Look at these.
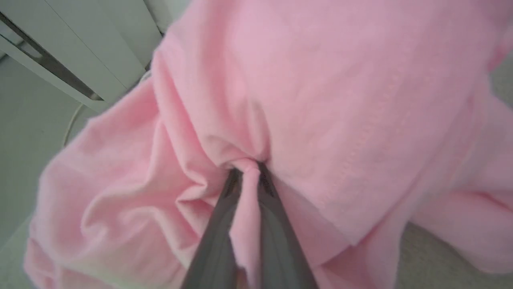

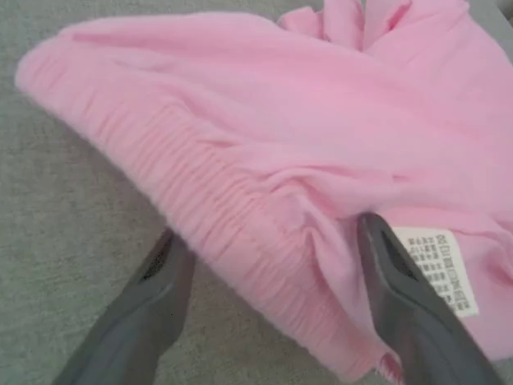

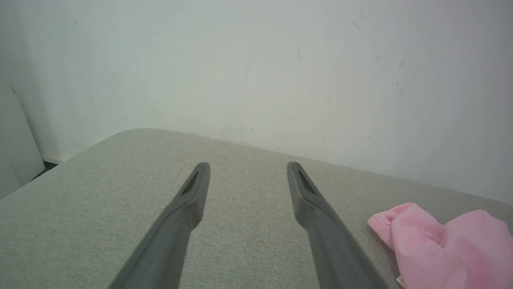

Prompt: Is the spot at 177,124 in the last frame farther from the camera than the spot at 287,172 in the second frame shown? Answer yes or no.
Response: yes

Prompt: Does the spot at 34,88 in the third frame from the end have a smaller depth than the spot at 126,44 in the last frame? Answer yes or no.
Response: no

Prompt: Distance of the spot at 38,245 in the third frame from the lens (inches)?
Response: 7.8

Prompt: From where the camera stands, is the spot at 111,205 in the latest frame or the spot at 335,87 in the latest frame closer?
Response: spot at 111,205 in the latest frame

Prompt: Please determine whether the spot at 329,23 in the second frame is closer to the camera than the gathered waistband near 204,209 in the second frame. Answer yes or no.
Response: no

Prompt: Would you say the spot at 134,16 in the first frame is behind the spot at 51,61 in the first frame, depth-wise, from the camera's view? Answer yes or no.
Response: yes

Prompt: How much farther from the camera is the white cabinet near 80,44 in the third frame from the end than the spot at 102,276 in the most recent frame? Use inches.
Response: 11.6

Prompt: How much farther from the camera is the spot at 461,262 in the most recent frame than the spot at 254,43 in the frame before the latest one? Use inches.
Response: 2.6

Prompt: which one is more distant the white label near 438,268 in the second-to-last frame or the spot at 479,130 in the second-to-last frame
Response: spot at 479,130 in the second-to-last frame

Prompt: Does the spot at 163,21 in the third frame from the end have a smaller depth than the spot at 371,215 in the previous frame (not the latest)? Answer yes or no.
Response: no

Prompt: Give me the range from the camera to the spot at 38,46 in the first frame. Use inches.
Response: 16.6

